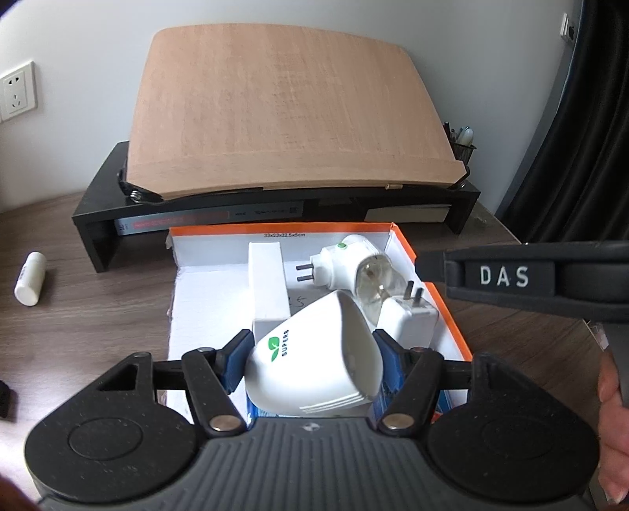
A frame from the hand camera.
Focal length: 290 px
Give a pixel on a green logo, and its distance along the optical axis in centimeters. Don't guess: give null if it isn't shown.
(x=274, y=344), 11.9 cm

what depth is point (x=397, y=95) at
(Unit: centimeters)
Roughly 34.0 cm.

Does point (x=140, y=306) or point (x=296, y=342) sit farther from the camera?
Point (x=140, y=306).

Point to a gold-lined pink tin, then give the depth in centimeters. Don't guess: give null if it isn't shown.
null

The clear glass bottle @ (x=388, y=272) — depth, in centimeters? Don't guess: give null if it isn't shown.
null

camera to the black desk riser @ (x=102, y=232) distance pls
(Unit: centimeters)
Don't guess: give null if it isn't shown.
Roughly 25.8 cm.

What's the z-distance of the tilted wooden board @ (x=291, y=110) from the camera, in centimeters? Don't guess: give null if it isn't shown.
Roughly 28.6 cm.

